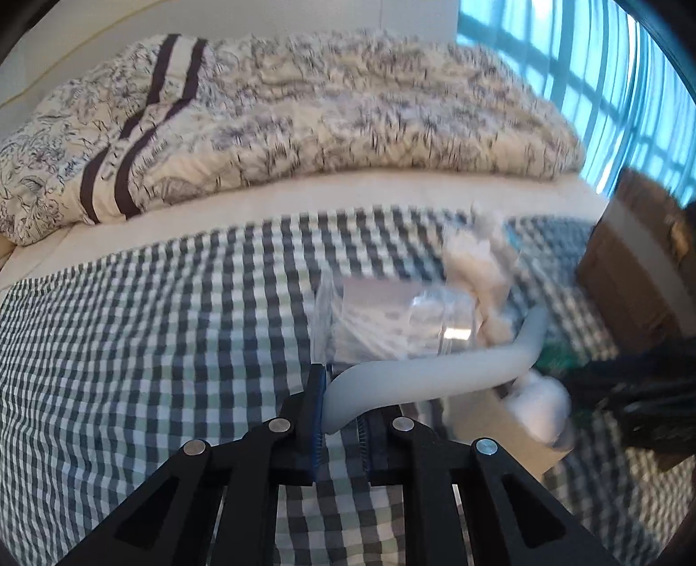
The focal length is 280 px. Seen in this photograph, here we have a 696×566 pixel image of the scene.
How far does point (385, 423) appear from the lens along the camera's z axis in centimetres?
8.1

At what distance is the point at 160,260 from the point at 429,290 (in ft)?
0.845

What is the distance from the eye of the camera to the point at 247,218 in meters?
0.291

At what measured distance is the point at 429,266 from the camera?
23.9 centimetres

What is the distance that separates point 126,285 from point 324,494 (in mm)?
264

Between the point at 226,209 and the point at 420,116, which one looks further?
the point at 420,116

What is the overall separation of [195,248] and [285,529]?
0.840 feet

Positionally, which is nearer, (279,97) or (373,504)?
(373,504)

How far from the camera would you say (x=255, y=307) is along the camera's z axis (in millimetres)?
202

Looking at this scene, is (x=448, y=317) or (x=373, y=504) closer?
(x=373, y=504)

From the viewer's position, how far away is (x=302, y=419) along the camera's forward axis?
7.9 cm

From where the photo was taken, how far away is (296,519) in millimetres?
102

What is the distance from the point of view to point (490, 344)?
0.164 metres

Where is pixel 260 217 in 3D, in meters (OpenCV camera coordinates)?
(-0.097, -0.075, 0.293)

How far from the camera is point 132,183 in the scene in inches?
11.70

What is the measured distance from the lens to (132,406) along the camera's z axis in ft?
0.445

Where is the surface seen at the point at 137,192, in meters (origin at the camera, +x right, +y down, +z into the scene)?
(-0.306, -0.141, 0.303)

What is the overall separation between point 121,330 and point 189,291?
0.253ft

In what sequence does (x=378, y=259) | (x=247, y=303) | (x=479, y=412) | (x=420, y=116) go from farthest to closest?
(x=420, y=116) → (x=378, y=259) → (x=247, y=303) → (x=479, y=412)

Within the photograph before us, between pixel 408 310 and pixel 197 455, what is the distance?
0.132 m

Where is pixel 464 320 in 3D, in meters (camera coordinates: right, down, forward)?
(0.071, 0.022, 0.157)

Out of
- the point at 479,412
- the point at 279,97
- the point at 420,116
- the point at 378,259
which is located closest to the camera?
the point at 479,412

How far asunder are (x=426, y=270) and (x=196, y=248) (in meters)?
0.223
